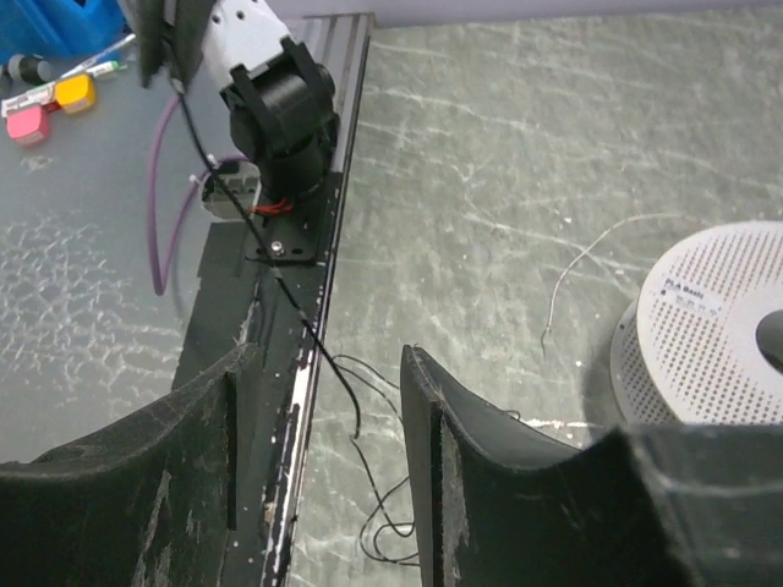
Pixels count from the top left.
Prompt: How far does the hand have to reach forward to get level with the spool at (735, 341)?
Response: 11.4 cm

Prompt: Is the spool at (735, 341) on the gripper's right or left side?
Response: right

